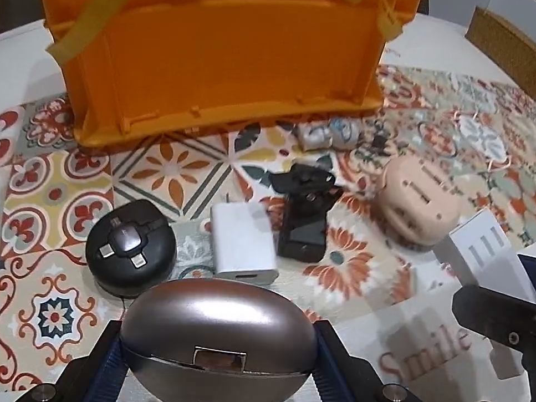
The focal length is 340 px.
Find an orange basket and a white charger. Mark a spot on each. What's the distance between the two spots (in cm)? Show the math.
Orange basket: pixel (248, 26), depth ~ 20.1 cm
White charger: pixel (242, 234), depth ~ 19.5 cm
Offset in the image plane ~ 14.4 cm
Depth offset = 20.1 - 19.5 = 0.6 cm
Straight-line distance = sqrt(offset in the image plane**2 + depth offset**2) = sqrt(14.4**2 + 0.6**2) = 14.4 cm
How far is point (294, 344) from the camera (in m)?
0.094
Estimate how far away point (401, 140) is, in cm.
28.6
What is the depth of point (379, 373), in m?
0.174
